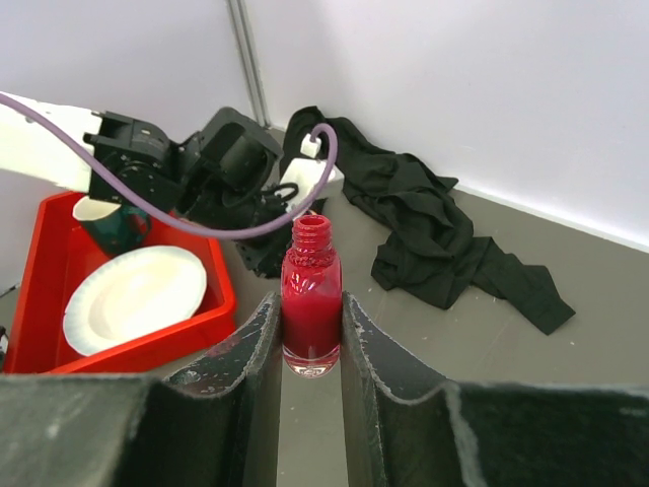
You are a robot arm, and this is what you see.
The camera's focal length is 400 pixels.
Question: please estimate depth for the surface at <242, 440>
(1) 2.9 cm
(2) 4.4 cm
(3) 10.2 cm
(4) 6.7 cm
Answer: 4

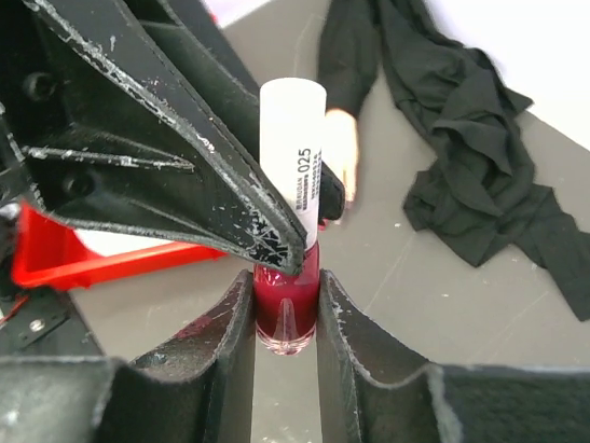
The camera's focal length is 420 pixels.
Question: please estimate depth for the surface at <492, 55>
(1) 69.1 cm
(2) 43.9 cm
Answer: 1

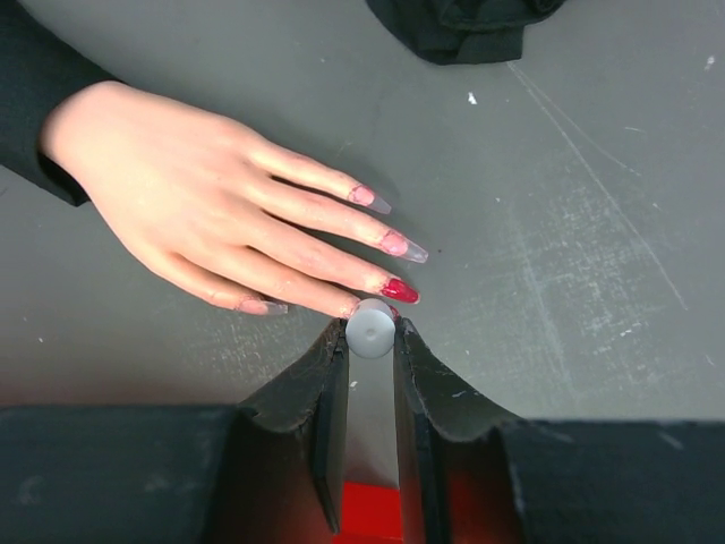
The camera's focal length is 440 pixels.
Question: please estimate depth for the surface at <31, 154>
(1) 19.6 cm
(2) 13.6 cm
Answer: 1

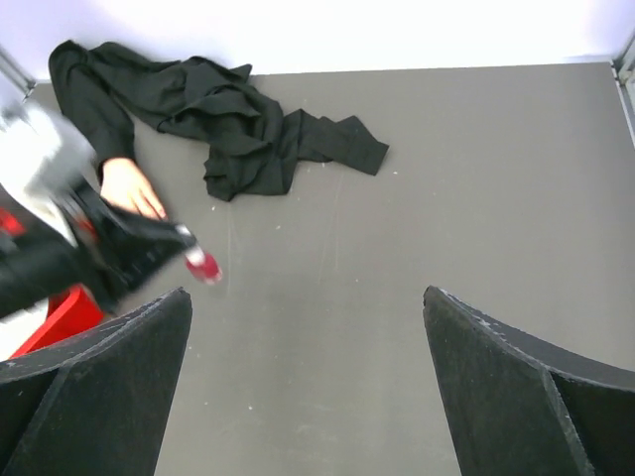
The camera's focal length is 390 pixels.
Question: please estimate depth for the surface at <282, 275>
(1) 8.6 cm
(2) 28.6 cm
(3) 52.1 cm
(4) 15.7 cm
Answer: 3

